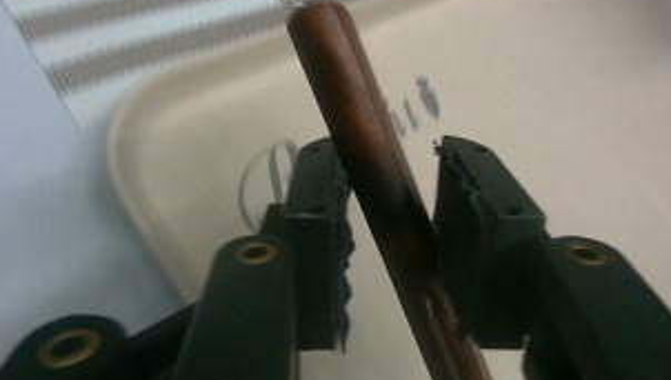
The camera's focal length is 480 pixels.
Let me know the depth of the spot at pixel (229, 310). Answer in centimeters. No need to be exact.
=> 6cm.
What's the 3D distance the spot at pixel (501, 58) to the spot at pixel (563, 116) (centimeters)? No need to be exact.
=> 4cm.
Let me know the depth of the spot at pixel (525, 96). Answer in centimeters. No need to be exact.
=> 22cm.
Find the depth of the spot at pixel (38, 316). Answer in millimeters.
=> 129mm.
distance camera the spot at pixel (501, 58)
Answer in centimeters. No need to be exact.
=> 23cm.
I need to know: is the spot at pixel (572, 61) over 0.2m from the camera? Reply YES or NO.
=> YES.
